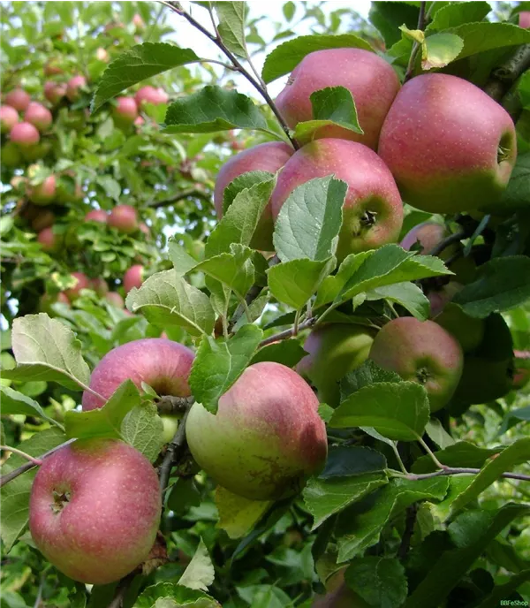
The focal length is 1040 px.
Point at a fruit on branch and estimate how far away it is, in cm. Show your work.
Pixel: (94, 509)
Endpoints: (87, 581), (103, 440)
Apparent size = sqrt((103 - 87)**2 + (581 - 440)**2) = 142 px
Real size ~ 6.8 cm
Depth = focal length * real size / apparent size = 1040 * 6.8 / 142 = 49.8 cm
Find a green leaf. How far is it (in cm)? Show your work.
Pixel: (303, 49)
Endpoints: (263, 65), (361, 38)
Apparent size = sqrt((361 - 263)**2 + (65 - 38)**2) = 102 px
Real size ~ 6.2 cm
Depth = focal length * real size / apparent size = 1040 * 6.2 / 102 = 63.2 cm
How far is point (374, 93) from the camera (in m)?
0.59
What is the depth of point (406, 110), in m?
0.58
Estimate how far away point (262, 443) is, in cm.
50.5
